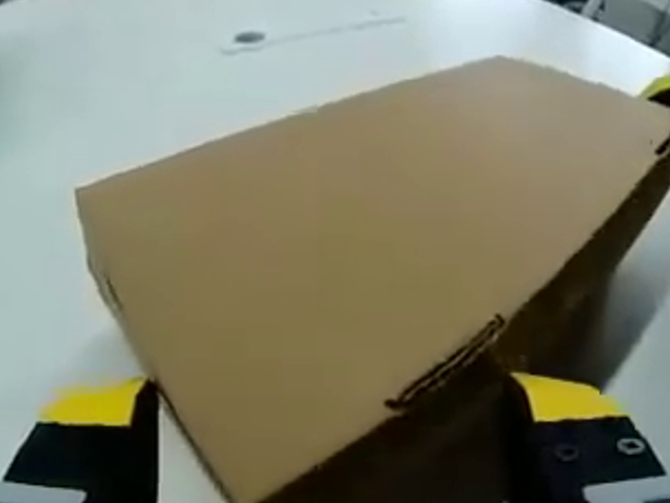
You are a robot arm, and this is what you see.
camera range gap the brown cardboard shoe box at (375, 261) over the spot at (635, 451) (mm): 55
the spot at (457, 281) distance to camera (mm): 121
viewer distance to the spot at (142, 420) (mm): 97
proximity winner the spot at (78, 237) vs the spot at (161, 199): spot at (161, 199)
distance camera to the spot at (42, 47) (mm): 516
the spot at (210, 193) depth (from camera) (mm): 158
